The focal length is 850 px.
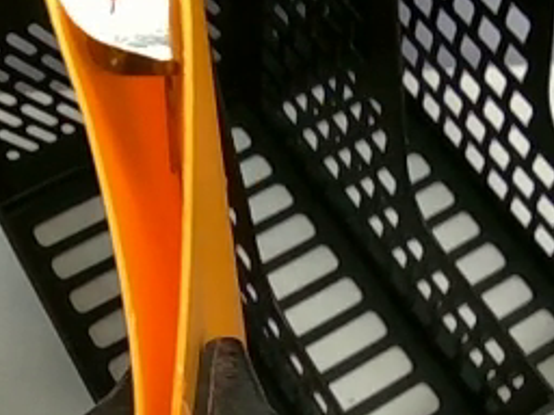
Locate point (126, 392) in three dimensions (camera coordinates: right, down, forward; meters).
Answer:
(-0.020, 0.024, 0.109)

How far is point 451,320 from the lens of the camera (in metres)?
0.448

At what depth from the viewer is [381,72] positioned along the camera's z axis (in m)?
0.369

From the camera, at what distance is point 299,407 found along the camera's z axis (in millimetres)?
404

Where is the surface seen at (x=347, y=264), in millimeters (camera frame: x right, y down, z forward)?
(39, 33, 477)

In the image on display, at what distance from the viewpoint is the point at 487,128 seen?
17.95 inches

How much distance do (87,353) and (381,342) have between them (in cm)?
15.5

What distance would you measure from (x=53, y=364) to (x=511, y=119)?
0.270m

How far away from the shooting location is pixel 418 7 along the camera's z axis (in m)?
0.464

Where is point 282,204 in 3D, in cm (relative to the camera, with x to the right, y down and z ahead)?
(0.3, -0.1, 49.9)

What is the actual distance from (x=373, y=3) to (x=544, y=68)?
0.095 meters

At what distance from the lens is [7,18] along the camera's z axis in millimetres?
357

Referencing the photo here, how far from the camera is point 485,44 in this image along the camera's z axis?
17.17 inches

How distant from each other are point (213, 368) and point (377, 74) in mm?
275

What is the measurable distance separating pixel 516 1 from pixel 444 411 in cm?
20.2

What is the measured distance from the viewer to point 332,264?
18.88 inches

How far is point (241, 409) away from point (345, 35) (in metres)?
0.303

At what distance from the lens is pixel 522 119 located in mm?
431
